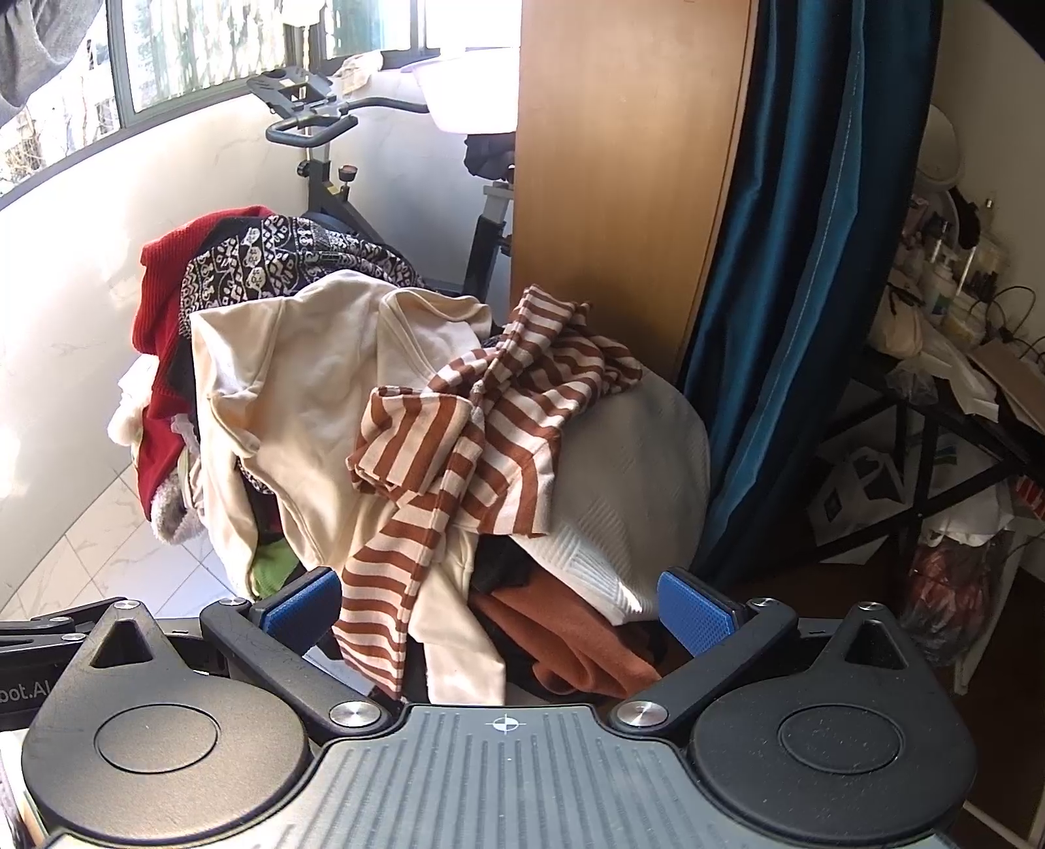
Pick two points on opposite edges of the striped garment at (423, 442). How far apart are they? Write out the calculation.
Actual span ≈ 19.1 cm
Edges: (370, 393), (523, 534)
Span in pixels = sqrt((523 - 370)^2 + (534 - 393)^2) = 208 px
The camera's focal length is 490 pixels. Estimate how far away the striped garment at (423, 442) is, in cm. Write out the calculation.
Depth = focal length * actual span / span in pixels = 490 * 19.1 / 208 = 45.0 cm
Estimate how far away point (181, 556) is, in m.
1.139
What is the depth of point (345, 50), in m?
1.277
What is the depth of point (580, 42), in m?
0.472
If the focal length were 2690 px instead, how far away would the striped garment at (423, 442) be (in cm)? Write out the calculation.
Depth = focal length * actual span / span in pixels = 2690 * 19.1 / 208 = 247.0 cm
